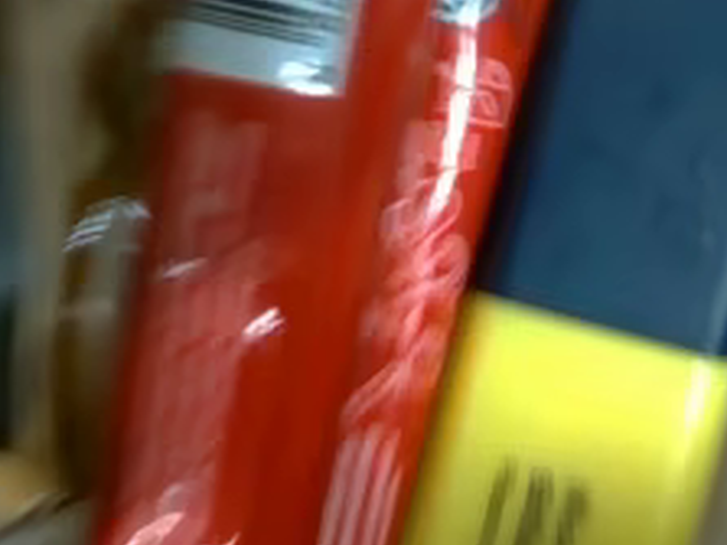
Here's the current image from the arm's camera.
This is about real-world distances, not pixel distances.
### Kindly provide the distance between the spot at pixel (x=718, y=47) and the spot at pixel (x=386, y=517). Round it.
2 inches or so.

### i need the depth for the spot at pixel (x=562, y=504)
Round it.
About 4 inches.

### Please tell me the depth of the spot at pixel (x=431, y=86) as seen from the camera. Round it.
It's roughly 3 inches from the lens.

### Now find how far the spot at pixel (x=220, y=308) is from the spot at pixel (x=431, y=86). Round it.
About 1 inch apart.

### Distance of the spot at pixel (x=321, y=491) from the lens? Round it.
It's about 4 inches away.

